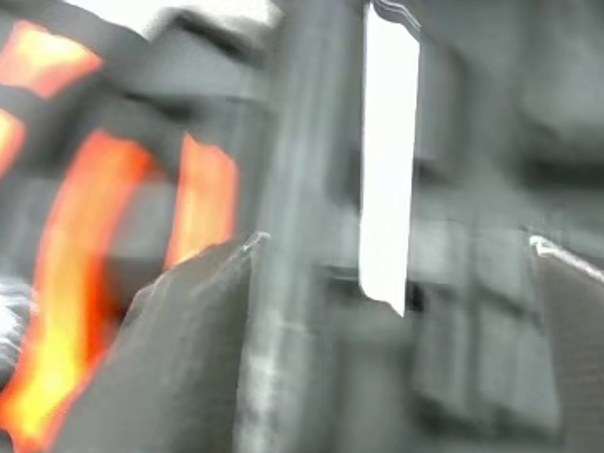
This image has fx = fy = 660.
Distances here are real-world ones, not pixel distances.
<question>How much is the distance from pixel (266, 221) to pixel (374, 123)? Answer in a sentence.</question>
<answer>The estimated distance from pixel (374, 123) to pixel (266, 221) is 4.2 cm.</answer>
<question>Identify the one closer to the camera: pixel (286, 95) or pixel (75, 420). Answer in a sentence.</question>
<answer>Of pixel (286, 95) and pixel (75, 420), the lower depth value goes to pixel (75, 420).</answer>
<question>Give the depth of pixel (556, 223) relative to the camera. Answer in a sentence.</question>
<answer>Along the camera's viewing axis, pixel (556, 223) is 16.4 cm out.</answer>
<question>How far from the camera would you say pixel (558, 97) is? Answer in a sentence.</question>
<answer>Pixel (558, 97) sits 17.4 cm from the camera.</answer>
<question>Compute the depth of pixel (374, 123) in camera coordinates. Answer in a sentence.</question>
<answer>The depth of pixel (374, 123) is 18.1 cm.</answer>
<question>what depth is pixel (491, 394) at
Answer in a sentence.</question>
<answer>Looking through the camera, pixel (491, 394) is about 14.4 cm away.</answer>
